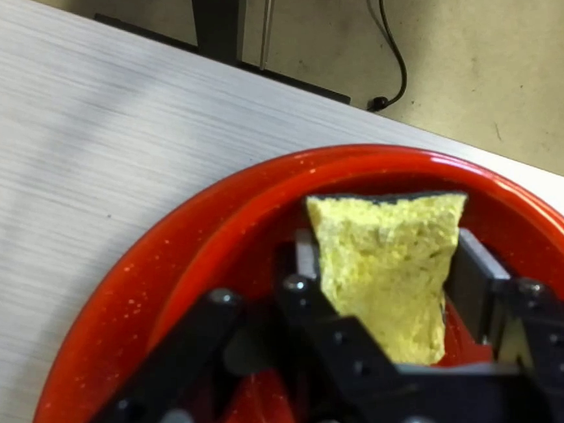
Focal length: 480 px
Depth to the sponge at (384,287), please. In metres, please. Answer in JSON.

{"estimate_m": 0.152}

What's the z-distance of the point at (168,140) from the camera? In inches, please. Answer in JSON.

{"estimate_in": 8.2}

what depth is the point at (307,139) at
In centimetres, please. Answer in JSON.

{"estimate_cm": 21.5}

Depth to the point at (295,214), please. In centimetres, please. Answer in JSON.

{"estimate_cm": 17.2}

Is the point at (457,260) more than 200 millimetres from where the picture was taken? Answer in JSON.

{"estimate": false}

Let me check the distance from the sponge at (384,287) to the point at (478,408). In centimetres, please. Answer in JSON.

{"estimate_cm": 6.5}

